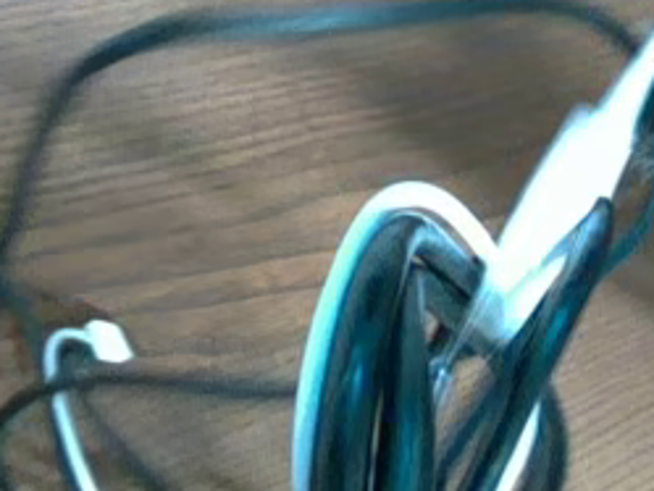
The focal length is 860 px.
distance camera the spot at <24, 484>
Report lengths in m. 0.286
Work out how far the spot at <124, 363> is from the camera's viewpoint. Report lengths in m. 0.314
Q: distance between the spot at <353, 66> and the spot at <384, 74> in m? 0.016
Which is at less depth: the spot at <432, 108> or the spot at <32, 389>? spot at <32, 389>
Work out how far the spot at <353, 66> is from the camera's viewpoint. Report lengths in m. 0.406
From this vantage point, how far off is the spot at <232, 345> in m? 0.330
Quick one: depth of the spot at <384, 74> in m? 0.409
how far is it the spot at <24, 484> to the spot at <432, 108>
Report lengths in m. 0.245
